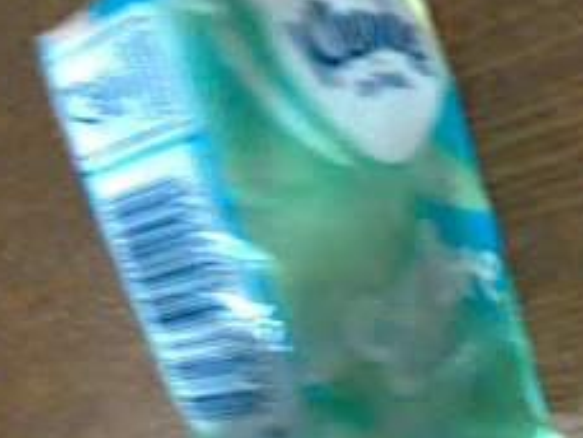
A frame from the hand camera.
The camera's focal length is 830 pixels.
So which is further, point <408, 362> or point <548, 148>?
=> point <548, 148>
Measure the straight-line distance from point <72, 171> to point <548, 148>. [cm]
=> 9.5 cm
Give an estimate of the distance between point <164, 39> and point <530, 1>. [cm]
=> 5.9 cm
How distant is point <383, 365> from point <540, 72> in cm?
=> 5.0 cm
